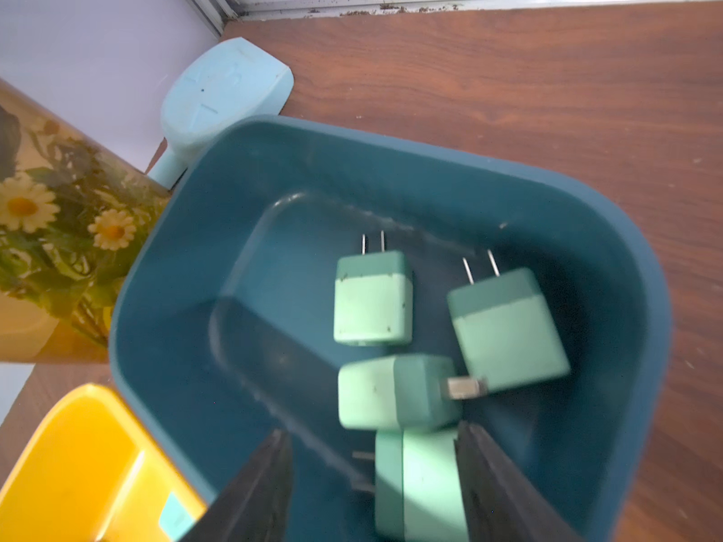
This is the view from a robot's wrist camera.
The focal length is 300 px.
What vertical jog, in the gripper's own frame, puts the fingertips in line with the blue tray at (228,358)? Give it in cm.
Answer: Down by 6.7 centimeters
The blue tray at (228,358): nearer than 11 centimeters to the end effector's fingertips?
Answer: Nope
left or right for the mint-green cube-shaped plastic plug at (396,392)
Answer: Right
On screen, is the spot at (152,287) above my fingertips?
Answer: Yep
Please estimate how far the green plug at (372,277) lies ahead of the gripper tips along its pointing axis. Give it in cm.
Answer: Around 9.5 centimeters
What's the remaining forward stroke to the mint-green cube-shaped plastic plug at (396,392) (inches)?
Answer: Around 1.3 inches
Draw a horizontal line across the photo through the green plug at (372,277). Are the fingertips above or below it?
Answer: Below
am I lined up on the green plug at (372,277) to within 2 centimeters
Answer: Yep
